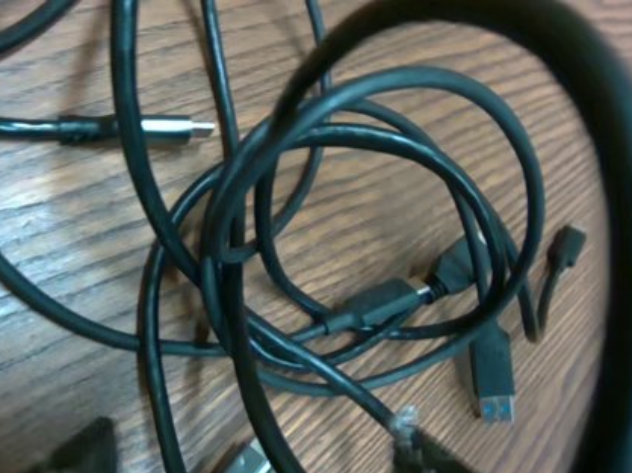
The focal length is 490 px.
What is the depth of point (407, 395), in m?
0.179
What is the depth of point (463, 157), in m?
0.223
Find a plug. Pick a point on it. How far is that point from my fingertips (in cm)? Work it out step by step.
Where the fingertips would meet: at (258, 446), depth: about 9.5 cm
Plug: at (484, 364), depth: about 18.3 cm
Ahead = object depth - fingertip depth = 18.3 - 9.5 = 8.8 cm
Right of the fingertips: about 8.4 cm
Down from the fingertips: about 0.1 cm
Straight-line distance = sqrt(ahead^2 + right^2 + down^2) = sqrt(8.8^2 + 8.4^2 + 0.1^2) = 12.2 cm
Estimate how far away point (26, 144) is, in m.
0.131
